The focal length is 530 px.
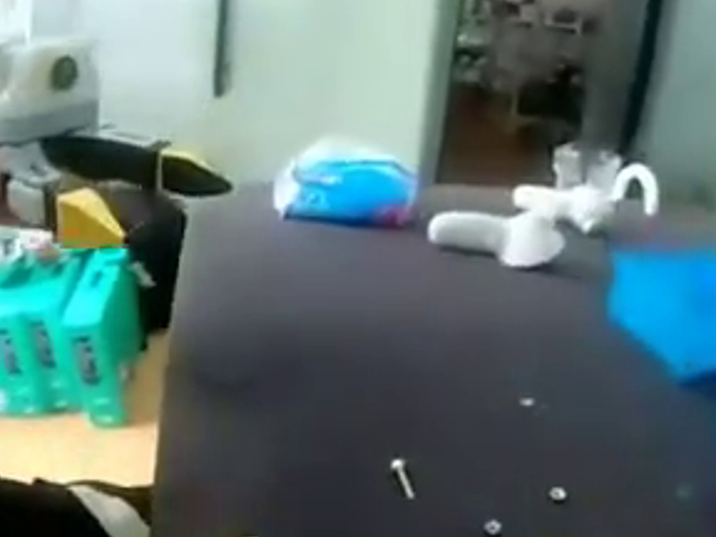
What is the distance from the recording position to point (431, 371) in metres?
0.346

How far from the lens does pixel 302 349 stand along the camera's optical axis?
357mm

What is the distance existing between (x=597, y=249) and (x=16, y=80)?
580 millimetres

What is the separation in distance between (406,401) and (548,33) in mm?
1243

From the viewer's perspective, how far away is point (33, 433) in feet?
3.802

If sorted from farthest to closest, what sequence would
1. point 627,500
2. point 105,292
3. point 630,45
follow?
point 105,292, point 630,45, point 627,500

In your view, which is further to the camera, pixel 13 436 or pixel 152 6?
pixel 152 6

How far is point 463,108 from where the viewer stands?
5.466 ft

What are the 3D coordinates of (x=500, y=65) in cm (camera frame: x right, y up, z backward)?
(40.9, 60.5, -143.8)

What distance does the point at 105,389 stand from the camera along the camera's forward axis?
1181mm

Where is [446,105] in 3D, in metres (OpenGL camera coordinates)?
(0.284, 0.543, -1.676)

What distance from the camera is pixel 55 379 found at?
1.172 meters

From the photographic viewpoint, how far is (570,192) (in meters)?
0.620

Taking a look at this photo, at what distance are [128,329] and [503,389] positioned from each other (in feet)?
4.102

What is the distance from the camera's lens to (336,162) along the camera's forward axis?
0.561 metres

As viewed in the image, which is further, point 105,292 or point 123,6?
point 123,6

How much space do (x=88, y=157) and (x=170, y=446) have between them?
7.64 inches

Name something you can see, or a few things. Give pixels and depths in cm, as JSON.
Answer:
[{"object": "green box", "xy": [31, 334], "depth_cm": 110.6}]
